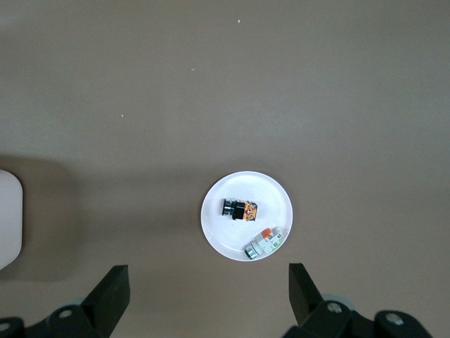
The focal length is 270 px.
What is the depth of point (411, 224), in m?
0.569
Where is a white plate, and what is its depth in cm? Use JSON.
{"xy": [228, 236], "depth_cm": 56.2}
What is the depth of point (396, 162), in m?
0.556
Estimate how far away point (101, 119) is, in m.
0.539
